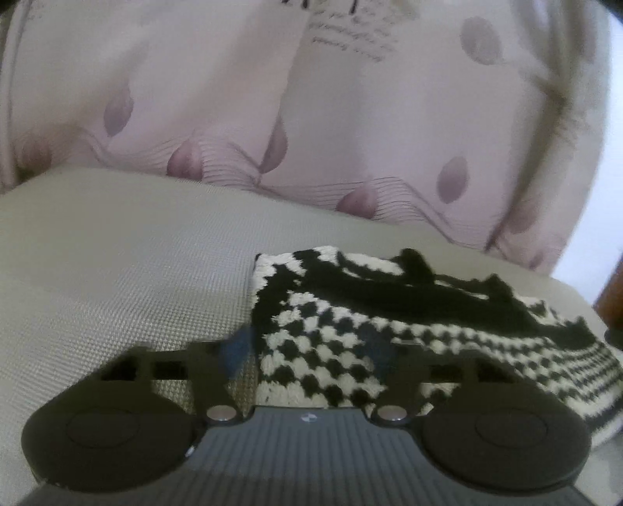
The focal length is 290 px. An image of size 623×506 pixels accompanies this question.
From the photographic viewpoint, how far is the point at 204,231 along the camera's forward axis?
280 mm

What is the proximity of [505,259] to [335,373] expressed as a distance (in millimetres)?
487

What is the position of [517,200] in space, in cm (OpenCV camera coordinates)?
(36.7, -10.5, 40.5)

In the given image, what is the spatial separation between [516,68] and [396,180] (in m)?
0.288

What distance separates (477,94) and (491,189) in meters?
0.162

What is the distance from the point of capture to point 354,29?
0.774 ft

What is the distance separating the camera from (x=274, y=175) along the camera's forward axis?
1.222ft

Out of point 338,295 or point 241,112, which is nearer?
point 338,295

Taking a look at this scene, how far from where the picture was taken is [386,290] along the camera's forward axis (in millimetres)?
218

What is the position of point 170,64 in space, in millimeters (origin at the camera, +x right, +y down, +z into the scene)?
(-183, -261, 289)

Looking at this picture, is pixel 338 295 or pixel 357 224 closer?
pixel 338 295

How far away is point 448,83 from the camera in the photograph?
31.2 cm

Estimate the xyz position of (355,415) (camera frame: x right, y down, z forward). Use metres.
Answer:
(0.011, 0.036, 0.061)

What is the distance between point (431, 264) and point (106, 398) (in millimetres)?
366

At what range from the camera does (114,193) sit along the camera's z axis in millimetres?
299

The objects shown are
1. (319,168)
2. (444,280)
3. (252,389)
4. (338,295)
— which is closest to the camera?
(252,389)

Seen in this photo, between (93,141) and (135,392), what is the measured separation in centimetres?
45.4

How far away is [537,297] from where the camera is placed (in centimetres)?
37.9

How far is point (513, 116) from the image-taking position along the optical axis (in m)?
0.332

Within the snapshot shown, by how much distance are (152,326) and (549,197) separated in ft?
1.905

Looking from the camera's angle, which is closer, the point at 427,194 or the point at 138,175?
the point at 138,175

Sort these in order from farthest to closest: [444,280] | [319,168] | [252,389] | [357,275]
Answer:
[319,168] → [444,280] → [357,275] → [252,389]

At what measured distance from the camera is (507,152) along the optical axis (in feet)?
1.208
